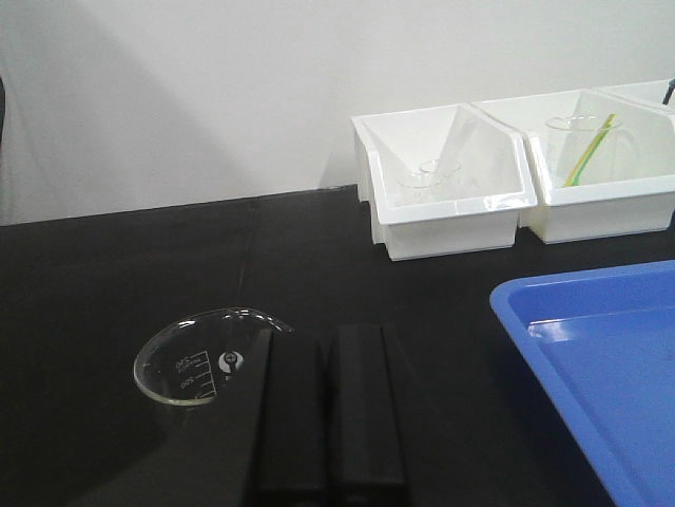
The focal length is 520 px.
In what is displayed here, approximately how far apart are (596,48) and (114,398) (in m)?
0.735

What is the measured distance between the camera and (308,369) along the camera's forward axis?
0.319 feet

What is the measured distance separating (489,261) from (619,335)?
0.483ft

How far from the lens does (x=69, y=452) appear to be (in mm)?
346

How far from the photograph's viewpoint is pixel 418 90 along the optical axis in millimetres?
738

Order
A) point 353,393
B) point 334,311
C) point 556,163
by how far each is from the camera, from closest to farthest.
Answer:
point 353,393
point 334,311
point 556,163

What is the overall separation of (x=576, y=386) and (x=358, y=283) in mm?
215

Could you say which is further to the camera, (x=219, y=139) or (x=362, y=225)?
(x=219, y=139)

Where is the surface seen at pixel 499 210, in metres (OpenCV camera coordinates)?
(0.160, -0.022, 0.501)

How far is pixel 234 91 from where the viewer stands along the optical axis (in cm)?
72.6

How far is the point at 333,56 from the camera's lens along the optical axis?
0.714 metres

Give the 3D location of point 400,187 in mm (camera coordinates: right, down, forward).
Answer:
(89, -61, 689)

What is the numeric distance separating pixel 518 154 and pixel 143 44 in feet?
1.655

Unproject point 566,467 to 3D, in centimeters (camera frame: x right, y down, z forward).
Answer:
(13.2, 13.2, 29.8)

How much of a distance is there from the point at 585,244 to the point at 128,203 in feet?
2.033

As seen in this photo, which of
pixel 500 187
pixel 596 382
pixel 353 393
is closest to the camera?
pixel 353 393

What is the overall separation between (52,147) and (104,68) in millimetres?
142

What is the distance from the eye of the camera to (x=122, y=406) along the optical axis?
38.2cm

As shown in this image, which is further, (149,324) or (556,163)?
(556,163)

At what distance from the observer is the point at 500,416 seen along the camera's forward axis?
337 millimetres

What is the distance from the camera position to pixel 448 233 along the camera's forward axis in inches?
20.79

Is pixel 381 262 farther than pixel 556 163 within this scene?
No

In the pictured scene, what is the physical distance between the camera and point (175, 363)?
0.279 meters
